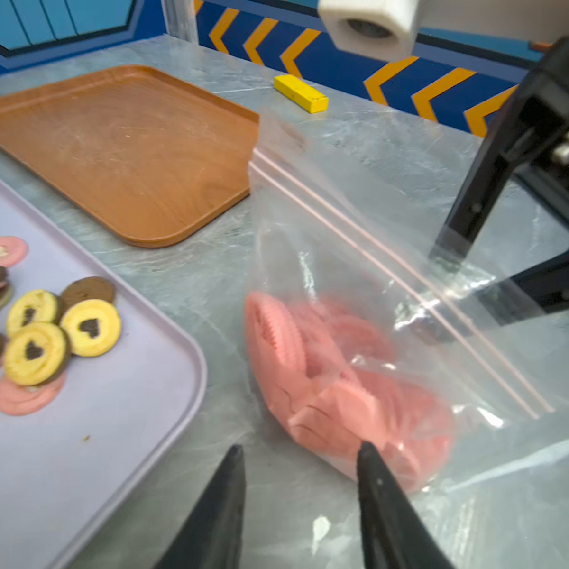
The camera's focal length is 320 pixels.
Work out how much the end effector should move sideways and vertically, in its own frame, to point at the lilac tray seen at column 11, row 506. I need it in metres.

0.13 m to the left; 0.06 m down

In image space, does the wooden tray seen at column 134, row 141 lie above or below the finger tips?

above

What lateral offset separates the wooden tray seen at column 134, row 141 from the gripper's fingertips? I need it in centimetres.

18 cm to the left

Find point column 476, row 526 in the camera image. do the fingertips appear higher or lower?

higher

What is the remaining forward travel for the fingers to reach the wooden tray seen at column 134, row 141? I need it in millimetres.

about 297 mm

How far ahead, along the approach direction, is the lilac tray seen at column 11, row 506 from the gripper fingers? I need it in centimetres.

about 2 cm

